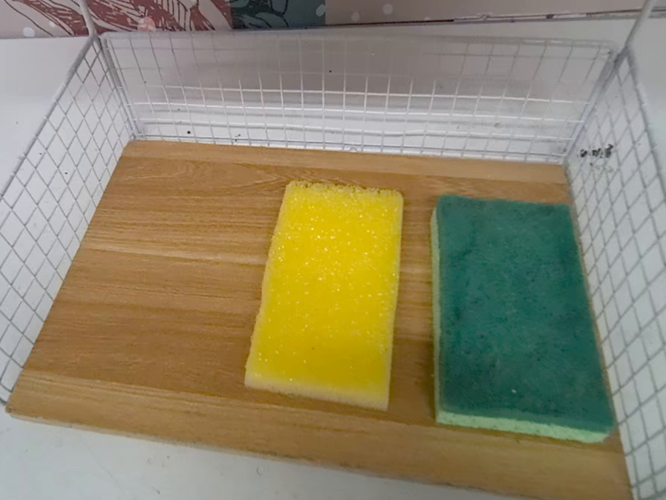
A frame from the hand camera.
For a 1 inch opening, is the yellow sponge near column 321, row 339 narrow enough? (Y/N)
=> N
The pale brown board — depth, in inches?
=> about 10.5 inches
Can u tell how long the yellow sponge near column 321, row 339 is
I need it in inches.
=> about 4.6 inches
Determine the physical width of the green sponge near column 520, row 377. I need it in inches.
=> about 2.8 inches
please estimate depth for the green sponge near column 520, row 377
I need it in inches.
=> about 8.7 inches
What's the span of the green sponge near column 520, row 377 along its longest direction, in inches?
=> about 4.6 inches
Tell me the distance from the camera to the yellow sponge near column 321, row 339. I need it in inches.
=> about 9.4 inches
